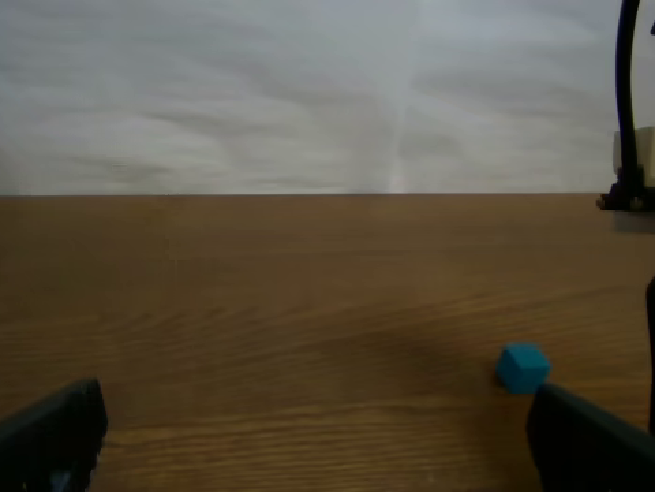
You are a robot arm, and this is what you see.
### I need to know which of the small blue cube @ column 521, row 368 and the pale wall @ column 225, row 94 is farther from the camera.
The pale wall.

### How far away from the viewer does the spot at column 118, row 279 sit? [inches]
16.7in.

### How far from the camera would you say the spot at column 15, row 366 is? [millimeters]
319mm.

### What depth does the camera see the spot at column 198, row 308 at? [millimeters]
398mm.

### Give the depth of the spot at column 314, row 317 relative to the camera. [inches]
15.9in.

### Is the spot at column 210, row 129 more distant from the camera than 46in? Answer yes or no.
No.

